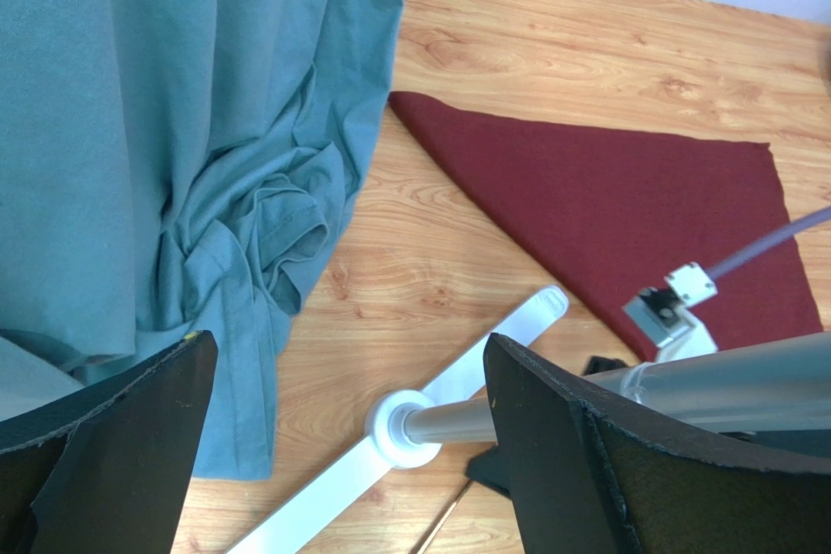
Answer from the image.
For this image, determine the depth of the hanging teal fabric shirt at (25, 150). [inches]
Answer:
6.6 inches
The hanging teal fabric shirt at (25, 150), left of the hand or right of it?
Answer:
Left
